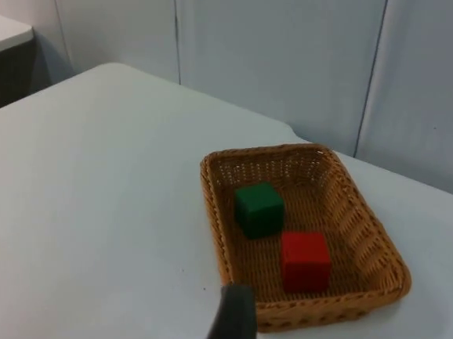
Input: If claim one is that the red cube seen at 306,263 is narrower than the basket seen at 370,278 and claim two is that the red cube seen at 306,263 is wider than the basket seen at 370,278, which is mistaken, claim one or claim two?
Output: claim two
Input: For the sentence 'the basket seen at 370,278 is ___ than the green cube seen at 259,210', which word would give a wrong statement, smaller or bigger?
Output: smaller
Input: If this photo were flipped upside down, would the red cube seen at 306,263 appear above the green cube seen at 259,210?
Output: yes
